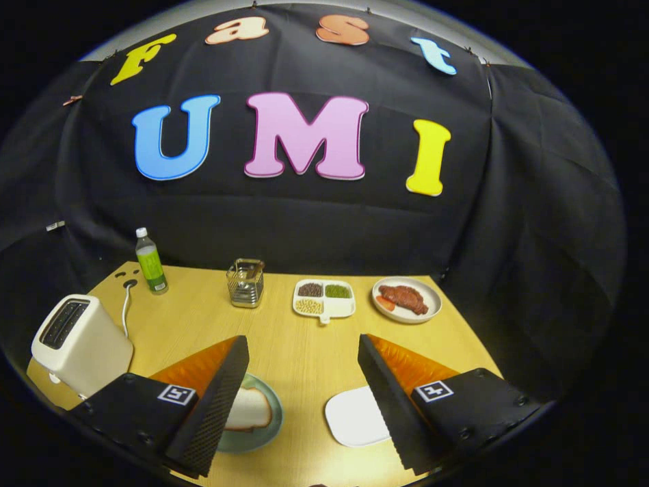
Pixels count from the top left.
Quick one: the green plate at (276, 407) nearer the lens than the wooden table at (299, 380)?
Yep.
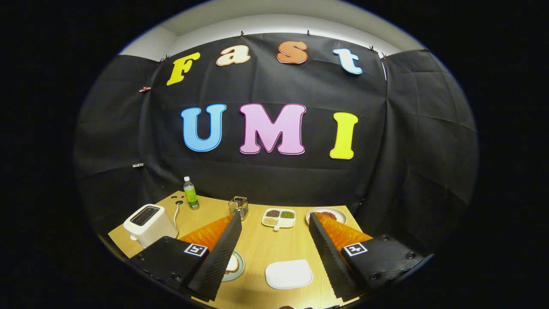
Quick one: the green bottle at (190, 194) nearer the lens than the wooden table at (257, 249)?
Nope.
